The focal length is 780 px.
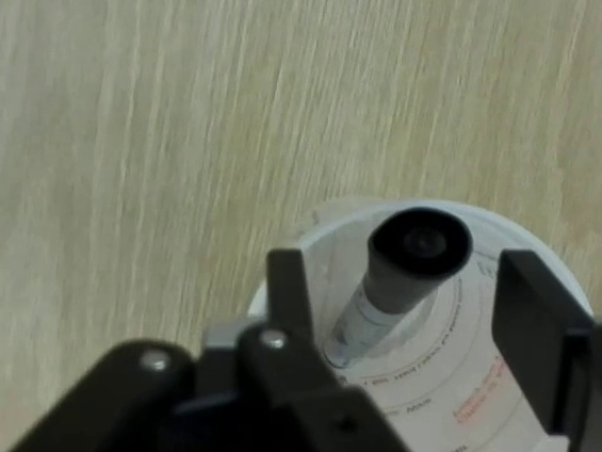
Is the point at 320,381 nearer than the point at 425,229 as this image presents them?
Yes

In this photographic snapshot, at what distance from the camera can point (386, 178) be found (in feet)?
0.981

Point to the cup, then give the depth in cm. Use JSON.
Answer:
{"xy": [464, 431], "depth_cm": 25.9}

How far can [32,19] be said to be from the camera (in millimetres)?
280

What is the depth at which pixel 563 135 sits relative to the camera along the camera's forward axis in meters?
0.303

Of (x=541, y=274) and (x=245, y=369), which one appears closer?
(x=245, y=369)

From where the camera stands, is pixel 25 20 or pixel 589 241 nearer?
pixel 25 20

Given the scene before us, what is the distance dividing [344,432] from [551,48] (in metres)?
0.237

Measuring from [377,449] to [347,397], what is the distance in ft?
0.036

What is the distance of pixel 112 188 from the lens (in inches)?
11.48

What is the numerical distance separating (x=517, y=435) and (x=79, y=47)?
20.1 cm

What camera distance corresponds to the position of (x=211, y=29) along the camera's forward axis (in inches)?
11.21

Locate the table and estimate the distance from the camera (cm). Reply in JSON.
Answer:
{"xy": [49, 93], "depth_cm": 28.5}

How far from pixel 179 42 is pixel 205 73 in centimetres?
1.5

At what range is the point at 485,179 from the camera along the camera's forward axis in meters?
0.303

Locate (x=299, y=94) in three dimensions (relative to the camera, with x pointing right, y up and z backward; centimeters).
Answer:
(-0.1, 4.9, -29.1)

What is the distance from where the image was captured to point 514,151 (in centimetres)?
30.2

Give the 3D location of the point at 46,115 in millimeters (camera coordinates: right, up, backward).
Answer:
(-95, 41, -286)

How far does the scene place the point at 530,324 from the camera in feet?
0.492

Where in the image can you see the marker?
(394, 287)
